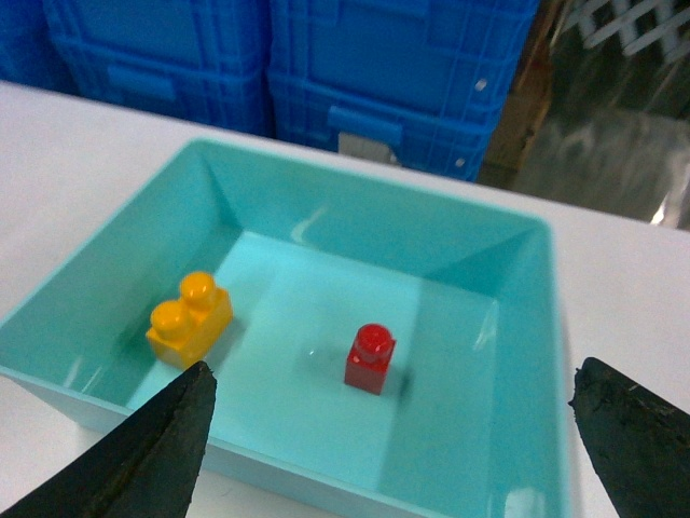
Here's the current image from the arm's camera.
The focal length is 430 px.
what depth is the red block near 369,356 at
30.6cm
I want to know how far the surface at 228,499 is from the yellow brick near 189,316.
12.3cm
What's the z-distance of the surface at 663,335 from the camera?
40.7cm
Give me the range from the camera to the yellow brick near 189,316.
30.8cm
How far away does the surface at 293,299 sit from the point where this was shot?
39.1cm
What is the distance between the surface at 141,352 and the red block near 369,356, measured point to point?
18.1cm
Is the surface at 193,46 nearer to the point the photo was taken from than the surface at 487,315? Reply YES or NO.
NO
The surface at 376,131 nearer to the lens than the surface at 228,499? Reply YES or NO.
NO
